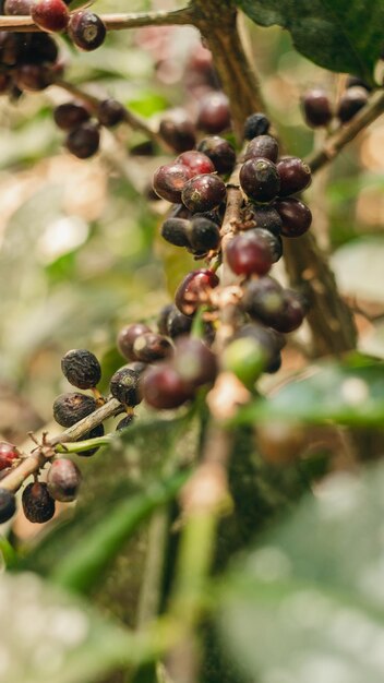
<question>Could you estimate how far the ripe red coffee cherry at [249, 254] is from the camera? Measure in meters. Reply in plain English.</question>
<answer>The ripe red coffee cherry at [249, 254] has a depth from the camera of 0.327m.</answer>
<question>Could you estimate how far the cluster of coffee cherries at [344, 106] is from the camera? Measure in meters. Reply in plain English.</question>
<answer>The cluster of coffee cherries at [344, 106] has a depth from the camera of 0.496m.</answer>
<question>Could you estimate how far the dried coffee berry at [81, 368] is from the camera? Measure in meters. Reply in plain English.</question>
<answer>The dried coffee berry at [81, 368] has a depth from the camera of 0.409m.</answer>
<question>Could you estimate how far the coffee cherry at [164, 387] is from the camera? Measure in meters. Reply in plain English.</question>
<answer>The coffee cherry at [164, 387] has a depth from the camera of 0.308m.</answer>
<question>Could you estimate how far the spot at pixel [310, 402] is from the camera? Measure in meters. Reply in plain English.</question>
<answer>The spot at pixel [310, 402] has a depth from the camera of 0.296m.</answer>
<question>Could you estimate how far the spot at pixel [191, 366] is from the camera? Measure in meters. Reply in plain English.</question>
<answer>The spot at pixel [191, 366] has a depth from the camera of 0.302m.</answer>
